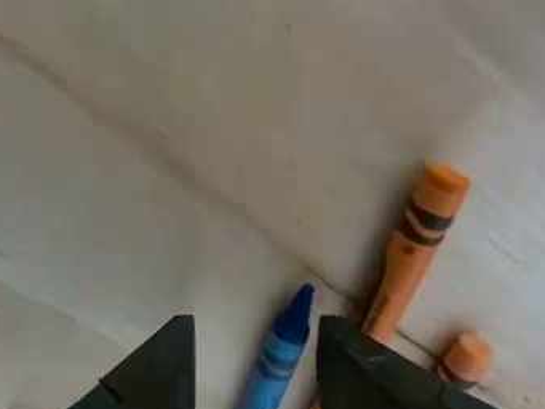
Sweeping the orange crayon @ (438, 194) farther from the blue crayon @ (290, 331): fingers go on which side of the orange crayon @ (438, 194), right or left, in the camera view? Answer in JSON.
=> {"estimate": "left"}
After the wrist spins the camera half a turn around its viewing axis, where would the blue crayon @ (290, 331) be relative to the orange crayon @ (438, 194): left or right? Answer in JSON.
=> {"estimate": "right"}
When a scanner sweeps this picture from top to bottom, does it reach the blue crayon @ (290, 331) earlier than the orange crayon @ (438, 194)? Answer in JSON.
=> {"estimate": "no"}
